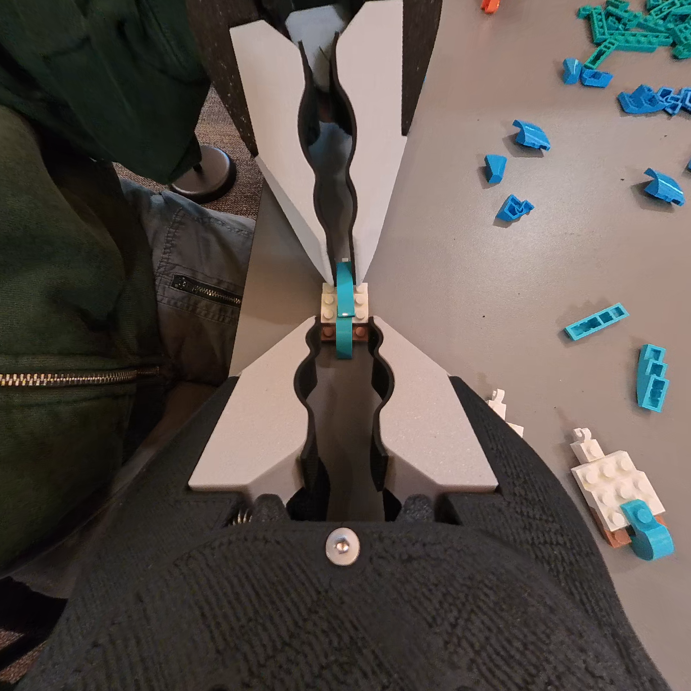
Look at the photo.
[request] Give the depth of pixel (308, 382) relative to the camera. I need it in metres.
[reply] 0.107 m
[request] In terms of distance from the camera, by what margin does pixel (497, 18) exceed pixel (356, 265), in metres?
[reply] 0.088 m
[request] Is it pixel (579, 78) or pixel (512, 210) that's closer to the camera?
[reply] pixel (512, 210)
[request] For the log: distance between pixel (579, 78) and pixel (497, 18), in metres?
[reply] 0.084 m
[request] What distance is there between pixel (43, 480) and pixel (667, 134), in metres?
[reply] 0.416 m
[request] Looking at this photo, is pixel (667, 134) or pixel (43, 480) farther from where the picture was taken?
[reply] pixel (667, 134)
